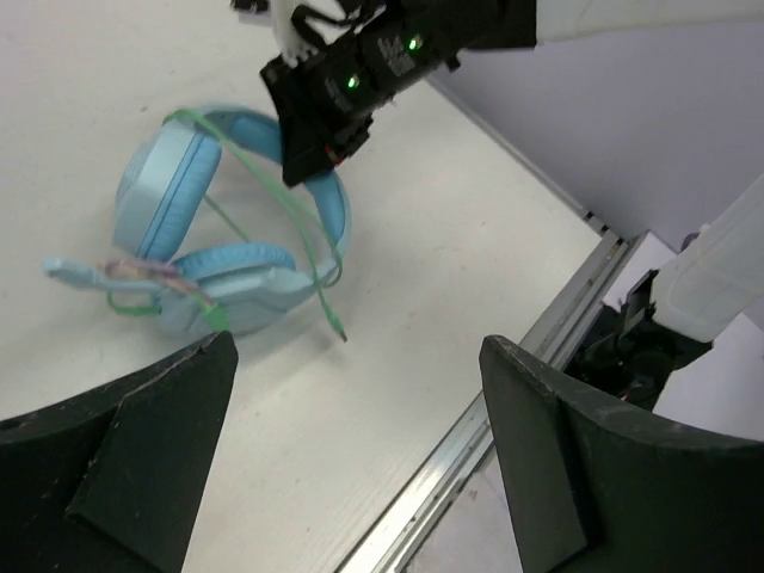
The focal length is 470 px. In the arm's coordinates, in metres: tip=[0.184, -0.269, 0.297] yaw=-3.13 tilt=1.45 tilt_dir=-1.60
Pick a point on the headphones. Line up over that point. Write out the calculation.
Headphones: pixel (236, 287)
Spot straight below the gripper: (251, 487)
Offset right in the image ≈ -0.040 m
Offset up in the image ≈ 0.121 m
Image right, in the arm's axes = (cos(yaw), sin(yaw)) = (cos(-3.13), sin(-3.13)) = (-1.000, -0.012)
Image up, in the arm's axes = (-sin(yaw), cos(yaw)) = (0.012, -1.000)
Move = offset right × image right + offset up × image up = -0.040 × (-1.000, -0.012) + 0.121 × (0.012, -1.000) = (0.041, -0.121) m
Target = tip + move = (0.184, -0.269) + (0.041, -0.121) = (0.225, -0.390) m
Distance to move = √(0.041² + (-0.121)²) = 0.128 m
Lined up already (within 0.02 m)? 0.128 ≥ 0.02, so no
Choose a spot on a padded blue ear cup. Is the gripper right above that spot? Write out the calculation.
Padded blue ear cup: pixel (186, 190)
Spot straight below the gripper: (251, 487)
Offset right in the image ≈ -0.083 m
Offset up in the image ≈ 0.156 m
Image right, in the arm's axes = (cos(yaw), sin(yaw)) = (cos(-3.13), sin(-3.13)) = (-1.000, -0.012)
Image up, in the arm's axes = (-sin(yaw), cos(yaw)) = (0.012, -1.000)
Move = offset right × image right + offset up × image up = -0.083 × (-1.000, -0.012) + 0.156 × (0.012, -1.000) = (0.085, -0.155) m
Target = tip + move = (0.184, -0.269) + (0.085, -0.155) = (0.269, -0.424) m
Distance to move = √(0.085² + (-0.155)²) = 0.177 m
Lined up (within 0.02 m)? 0.177 ≥ 0.02, so no
